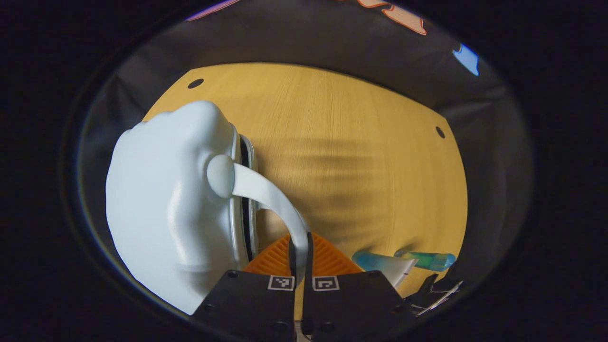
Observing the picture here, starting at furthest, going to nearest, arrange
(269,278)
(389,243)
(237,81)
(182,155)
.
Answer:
1. (237,81)
2. (389,243)
3. (182,155)
4. (269,278)

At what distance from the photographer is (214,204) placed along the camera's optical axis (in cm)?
11.1

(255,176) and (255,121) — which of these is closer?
(255,176)

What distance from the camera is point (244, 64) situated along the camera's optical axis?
0.32 metres

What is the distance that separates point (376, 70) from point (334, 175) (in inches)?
15.74

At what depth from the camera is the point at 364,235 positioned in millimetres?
214

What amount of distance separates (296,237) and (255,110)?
0.27 m

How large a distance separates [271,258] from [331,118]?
0.28 meters

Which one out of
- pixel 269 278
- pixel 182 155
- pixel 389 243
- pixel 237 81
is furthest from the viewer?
pixel 237 81

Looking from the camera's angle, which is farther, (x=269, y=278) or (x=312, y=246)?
(x=312, y=246)

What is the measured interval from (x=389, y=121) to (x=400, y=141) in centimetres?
6.3

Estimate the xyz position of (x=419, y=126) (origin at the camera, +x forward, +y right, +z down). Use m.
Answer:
(0.334, 0.346, -0.160)

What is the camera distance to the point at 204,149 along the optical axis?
0.348 ft

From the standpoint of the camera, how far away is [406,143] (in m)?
0.30

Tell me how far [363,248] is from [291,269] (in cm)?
17.1

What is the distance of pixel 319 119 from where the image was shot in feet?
0.91

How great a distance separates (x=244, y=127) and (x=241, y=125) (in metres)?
0.01

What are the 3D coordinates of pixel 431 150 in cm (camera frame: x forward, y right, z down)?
(31.2, 35.9, -7.4)

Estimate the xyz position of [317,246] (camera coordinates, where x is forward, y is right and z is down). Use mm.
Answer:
(117, 12, 71)

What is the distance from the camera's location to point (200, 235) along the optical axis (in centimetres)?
9.3

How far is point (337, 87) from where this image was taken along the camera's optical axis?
0.32 metres

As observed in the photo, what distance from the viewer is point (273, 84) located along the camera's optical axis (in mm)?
299

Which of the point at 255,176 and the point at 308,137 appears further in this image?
the point at 308,137
